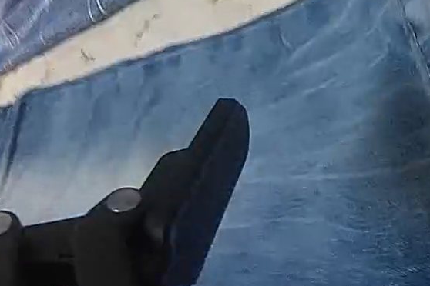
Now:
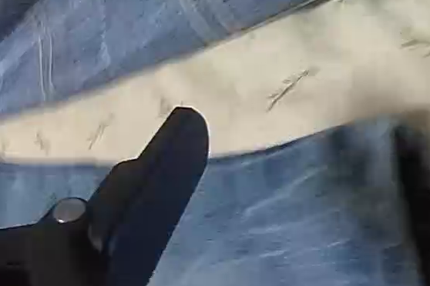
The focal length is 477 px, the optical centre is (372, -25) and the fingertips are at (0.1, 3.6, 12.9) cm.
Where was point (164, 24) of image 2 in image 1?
out of view
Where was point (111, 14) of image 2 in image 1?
out of view
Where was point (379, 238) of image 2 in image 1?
[416, 37]
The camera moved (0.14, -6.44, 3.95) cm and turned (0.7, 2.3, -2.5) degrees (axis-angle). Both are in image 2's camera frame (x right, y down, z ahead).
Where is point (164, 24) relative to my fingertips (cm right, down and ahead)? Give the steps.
In image 1: out of view, so can't triangulate
Depth ≈ 24.2 cm
Right of the camera ≈ -11.4 cm
Down from the camera ≈ 2.7 cm
From the fingertips = (right, down, depth) − fingertips = (-11.4, 2.7, 24.2) − (0.1, 3.6, 12.9) = (-11.5, -0.9, 11.3) cm
Is that point where the fingertips would close? no
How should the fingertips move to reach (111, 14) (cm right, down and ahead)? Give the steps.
In image 1: out of view, so can't triangulate
Depth ≈ 25.1 cm
Right of the camera ≈ -15.5 cm
Down from the camera ≈ 2.3 cm
From the fingertips = (right, down, depth) − fingertips = (-15.5, 2.3, 25.1) − (0.1, 3.6, 12.9) = (-15.6, -1.3, 12.2) cm
Is that point where the fingertips would close? no
